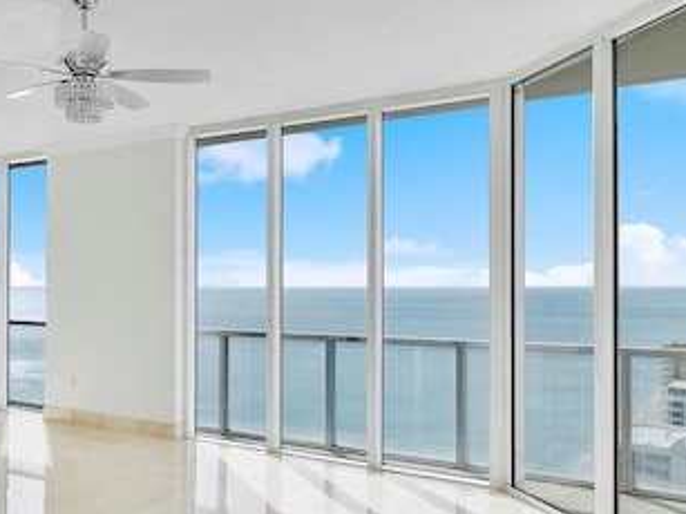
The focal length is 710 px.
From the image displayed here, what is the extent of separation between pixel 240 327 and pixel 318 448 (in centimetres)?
124

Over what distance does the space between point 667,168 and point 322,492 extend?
282 cm

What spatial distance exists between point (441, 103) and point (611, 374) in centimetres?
236

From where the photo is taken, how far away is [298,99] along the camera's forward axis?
5.64 meters

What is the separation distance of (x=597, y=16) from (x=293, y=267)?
2.89 metres

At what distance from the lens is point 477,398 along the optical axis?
215 inches

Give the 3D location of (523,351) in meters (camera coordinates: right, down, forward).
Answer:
(1.19, 0.66, 5.12)

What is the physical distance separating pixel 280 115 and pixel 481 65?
1.79 m

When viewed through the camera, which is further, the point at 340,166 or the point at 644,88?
the point at 340,166

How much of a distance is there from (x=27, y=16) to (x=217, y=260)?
3.12m

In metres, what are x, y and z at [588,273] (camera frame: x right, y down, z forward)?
(1.40, 0.11, 4.52)

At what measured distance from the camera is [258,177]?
6.20 meters

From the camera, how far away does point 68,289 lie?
6824 millimetres

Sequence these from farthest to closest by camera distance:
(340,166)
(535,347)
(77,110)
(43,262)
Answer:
(43,262)
(340,166)
(535,347)
(77,110)

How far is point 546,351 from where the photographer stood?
491 centimetres

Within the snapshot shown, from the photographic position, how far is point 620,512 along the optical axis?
13.8 feet

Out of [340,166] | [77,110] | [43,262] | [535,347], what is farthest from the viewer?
[43,262]

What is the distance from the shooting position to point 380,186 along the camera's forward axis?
5.68 m

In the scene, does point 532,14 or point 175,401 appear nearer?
point 532,14

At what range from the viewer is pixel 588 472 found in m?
4.53

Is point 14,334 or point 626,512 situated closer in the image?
point 626,512

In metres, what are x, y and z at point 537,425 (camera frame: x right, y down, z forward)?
(1.25, 1.13, 5.00)

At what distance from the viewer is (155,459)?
5515mm
